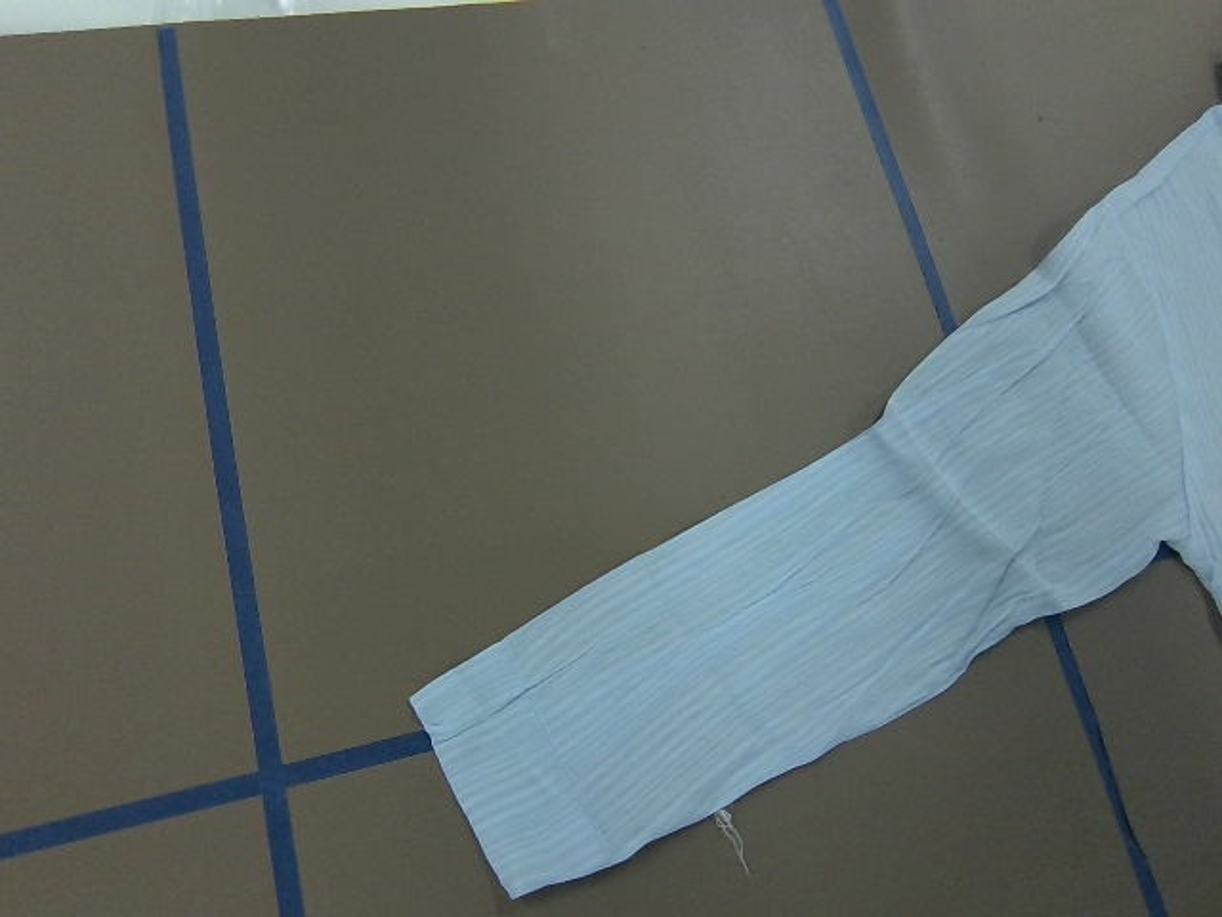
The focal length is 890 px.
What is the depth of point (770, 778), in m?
0.425
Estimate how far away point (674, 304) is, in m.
0.488
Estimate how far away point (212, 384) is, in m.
0.429
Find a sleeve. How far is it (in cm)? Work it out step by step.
Position in the image: (1012, 488)
Edge pixels: (767, 490), (919, 702)
Apparent span = √((919 − 767)² + (702 − 490)²) = 261 px
True span ≈ 13.2 cm
Distance = focal length × true span ÷ apparent span = 890 × 13.2 ÷ 261 = 45.0 cm
